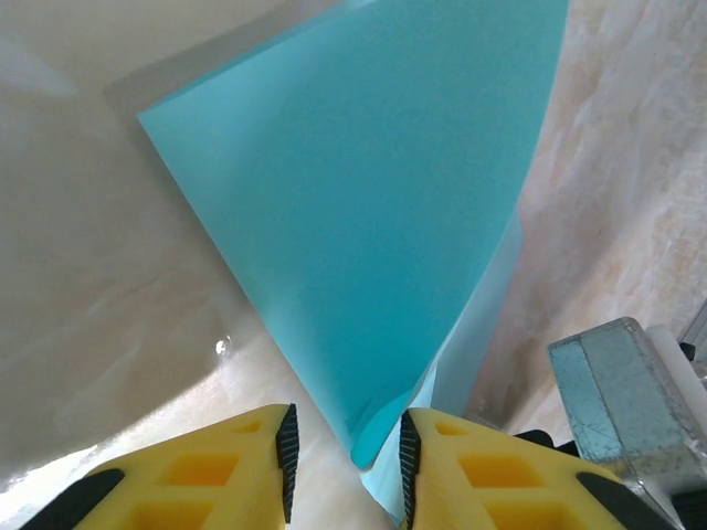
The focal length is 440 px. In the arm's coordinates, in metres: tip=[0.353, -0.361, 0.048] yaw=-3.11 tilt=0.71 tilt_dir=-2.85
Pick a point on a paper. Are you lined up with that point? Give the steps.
Paper: pixel (349, 160)
Where the gripper would land if it went straight down: (278, 372)
Gap right in the picture ≈ 0.022 m
Gap up in the picture ≈ 0.054 m
Picture right, in the arm's axes = (cos(yaw), sin(yaw)) = (cos(-3.11), sin(-3.11)) = (-1.000, -0.032)
Picture up, in the arm's axes = (-sin(yaw), cos(yaw)) = (0.032, -1.000)
Move = gap right × picture right + gap up × picture up = 0.022 × (-1.000, -0.032) + 0.054 × (0.032, -1.000) = (-0.020, -0.055) m
Target = tip + move = (0.353, -0.361) + (-0.020, -0.055) = (0.333, -0.416) m
Distance to move = √((-0.020)² + (-0.055)²) = 0.059 m
Lined up (within 0.02 m)? 0.059 ≥ 0.02, so no
